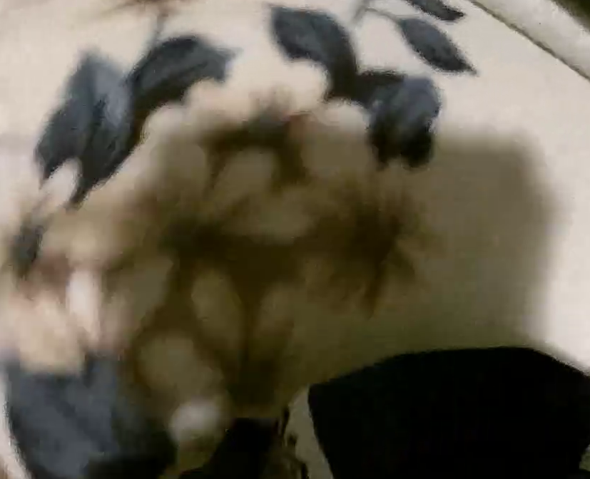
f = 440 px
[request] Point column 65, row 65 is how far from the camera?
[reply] Point column 65, row 65 lies at roughly 4.4 inches from the camera.
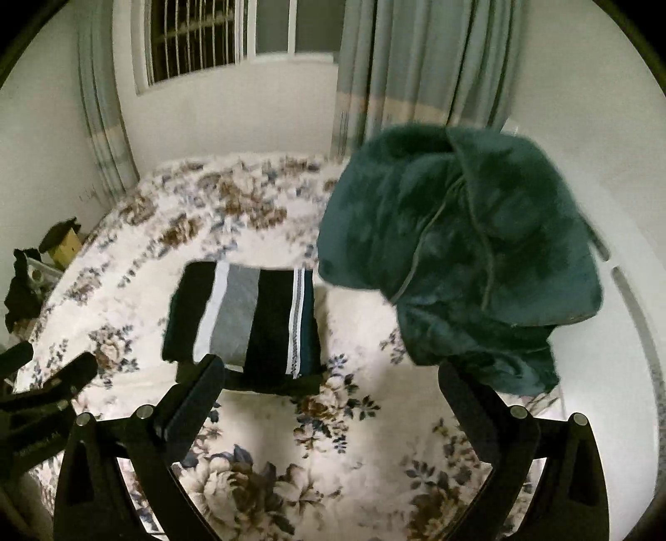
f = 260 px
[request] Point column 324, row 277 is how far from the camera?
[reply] Point column 324, row 277 lies at roughly 24.2 inches from the camera.
